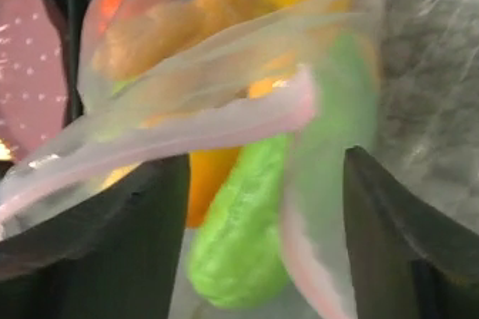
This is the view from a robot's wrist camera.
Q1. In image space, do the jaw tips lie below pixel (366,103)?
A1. Yes.

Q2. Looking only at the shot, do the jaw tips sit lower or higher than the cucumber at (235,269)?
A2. Higher.

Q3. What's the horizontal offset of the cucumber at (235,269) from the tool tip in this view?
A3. Left by 1.5 cm.

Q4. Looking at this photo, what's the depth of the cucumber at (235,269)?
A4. 24.0 cm.

